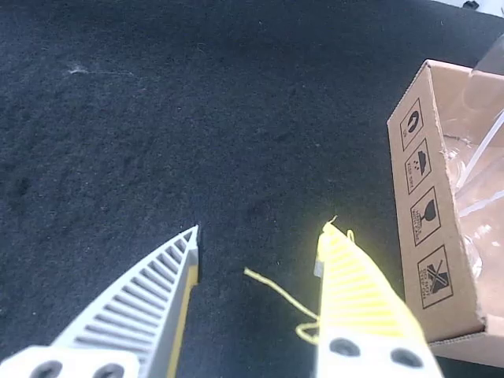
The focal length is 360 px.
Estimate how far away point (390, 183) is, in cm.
21.9
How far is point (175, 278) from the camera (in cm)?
10.3
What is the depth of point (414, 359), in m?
0.07
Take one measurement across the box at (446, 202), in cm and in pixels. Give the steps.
Actual span ≈ 15.3 cm
Edge pixels: (432, 61), (463, 359)
Apparent span = √((463 − 432)² + (359 − 61)²) = 300 px
